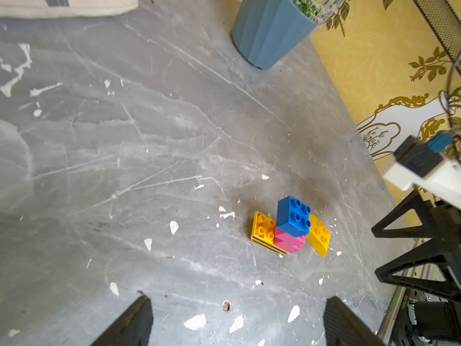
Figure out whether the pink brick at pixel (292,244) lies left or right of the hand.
right

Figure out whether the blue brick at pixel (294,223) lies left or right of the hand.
right

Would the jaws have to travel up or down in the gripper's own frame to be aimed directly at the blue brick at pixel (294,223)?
down

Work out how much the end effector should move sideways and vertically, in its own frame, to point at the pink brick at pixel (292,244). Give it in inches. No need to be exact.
right by 3 inches; down by 3 inches

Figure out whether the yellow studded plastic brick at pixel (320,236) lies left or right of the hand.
right

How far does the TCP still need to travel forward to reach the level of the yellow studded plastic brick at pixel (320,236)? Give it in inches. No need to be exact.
about 8 inches

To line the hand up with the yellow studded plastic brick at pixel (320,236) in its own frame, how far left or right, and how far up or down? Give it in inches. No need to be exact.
right by 5 inches; down by 5 inches

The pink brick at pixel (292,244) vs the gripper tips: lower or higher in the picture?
higher

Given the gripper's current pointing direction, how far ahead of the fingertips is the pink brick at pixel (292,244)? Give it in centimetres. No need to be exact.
about 14 centimetres

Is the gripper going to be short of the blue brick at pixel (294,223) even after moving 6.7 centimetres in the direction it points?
yes

